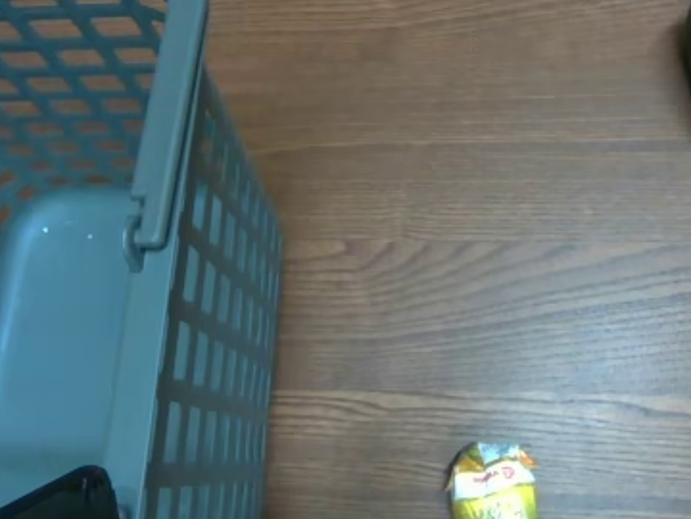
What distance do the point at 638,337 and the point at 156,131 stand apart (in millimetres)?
372

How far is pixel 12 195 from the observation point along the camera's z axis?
551 mm

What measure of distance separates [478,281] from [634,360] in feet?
0.441

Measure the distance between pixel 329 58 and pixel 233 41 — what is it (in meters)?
0.097

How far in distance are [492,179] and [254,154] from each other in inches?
8.33

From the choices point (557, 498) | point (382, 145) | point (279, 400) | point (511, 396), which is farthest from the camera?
point (382, 145)

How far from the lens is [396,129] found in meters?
0.553

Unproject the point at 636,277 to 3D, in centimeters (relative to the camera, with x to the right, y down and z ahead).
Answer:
(23.0, 1.4, 46.6)

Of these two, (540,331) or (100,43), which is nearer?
(100,43)

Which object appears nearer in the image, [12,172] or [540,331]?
[540,331]

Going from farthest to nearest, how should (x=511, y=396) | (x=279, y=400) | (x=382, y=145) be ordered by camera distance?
(x=382, y=145), (x=279, y=400), (x=511, y=396)

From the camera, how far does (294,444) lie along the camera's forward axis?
48.4 centimetres

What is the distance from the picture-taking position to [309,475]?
0.474m

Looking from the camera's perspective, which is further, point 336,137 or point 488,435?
point 336,137

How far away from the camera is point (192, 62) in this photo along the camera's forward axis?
261mm

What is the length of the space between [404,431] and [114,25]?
33.0cm

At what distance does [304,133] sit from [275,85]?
0.059 metres

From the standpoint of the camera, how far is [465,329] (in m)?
0.483

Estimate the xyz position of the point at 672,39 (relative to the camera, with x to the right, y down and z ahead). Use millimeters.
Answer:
(291, -196, 524)

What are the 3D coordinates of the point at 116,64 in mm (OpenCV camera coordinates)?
(-134, -116, 399)

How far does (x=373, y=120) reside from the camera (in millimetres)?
561

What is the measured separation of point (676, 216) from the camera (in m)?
0.474

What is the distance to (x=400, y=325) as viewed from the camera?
495mm
